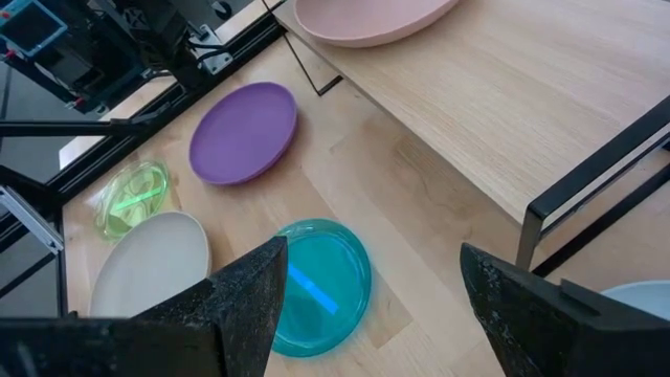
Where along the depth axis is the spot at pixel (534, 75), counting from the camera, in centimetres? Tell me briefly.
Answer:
The camera is 25.0 cm from the spot at pixel (534, 75).
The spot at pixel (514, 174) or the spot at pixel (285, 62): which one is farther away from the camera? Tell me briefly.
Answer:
The more distant is the spot at pixel (285, 62).
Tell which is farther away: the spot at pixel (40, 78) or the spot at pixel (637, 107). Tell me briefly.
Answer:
The spot at pixel (40, 78) is deeper.
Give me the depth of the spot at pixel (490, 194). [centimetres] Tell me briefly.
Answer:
Depth: 22.0 cm.
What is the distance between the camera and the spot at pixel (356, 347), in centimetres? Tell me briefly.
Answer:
34.6 cm from the camera.
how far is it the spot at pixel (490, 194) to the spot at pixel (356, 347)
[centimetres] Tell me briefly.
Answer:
21.7 cm or so.
